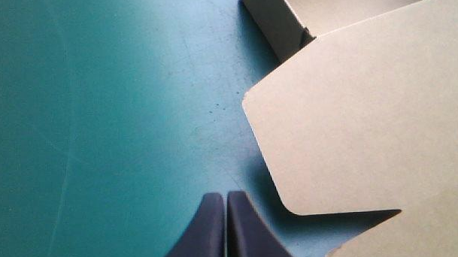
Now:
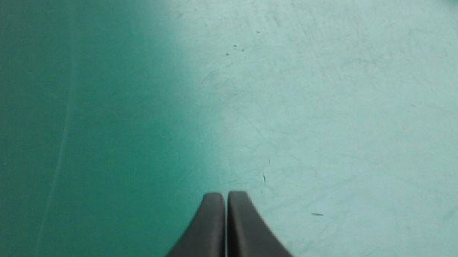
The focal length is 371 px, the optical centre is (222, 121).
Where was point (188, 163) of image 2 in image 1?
[175, 211]
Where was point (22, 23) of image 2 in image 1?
[26, 78]
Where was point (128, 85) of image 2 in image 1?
[123, 138]
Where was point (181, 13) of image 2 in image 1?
[171, 73]
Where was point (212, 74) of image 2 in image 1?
[197, 129]
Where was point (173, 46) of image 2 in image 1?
[163, 103]
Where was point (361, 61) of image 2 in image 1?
hidden
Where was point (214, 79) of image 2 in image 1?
[199, 134]
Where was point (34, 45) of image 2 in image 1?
[37, 99]
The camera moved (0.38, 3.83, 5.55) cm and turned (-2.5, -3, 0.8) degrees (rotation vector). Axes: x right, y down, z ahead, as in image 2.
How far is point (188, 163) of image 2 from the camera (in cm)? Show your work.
In image 1: (175, 211)
Lens distortion: small
Corrected for the turn = (175, 211) rotated by (2.5, 3, -0.8) degrees = (196, 194)
Shift in y = 194 - 163 = 31 px
Pixels from centre = 194 - 121 = 73 px
Depth = (focal length * move down - pixels from centre * move ahead) / shift = (371 * 3.83 - 73 * 5.55) / 31 = (1420.93 - 405.15) / 31 = 1015.78 / 31 = 32.8 cm
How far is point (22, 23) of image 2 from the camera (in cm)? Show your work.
In image 1: (26, 78)
Lens distortion: small
Corrected for the turn = (26, 78) rotated by (2.5, 3, -0.8) degrees = (48, 65)
Shift in y = 65 - 23 = 42 px
Pixels from centre = 65 - 121 = -56 px
Depth = (focal length * move down - pixels from centre * move ahead) / shift = (371 * 3.83 - (-56) * 5.55) / 42 = (1420.93 - (-310.8)) / 42 = 1731.73 / 42 = 41.2 cm
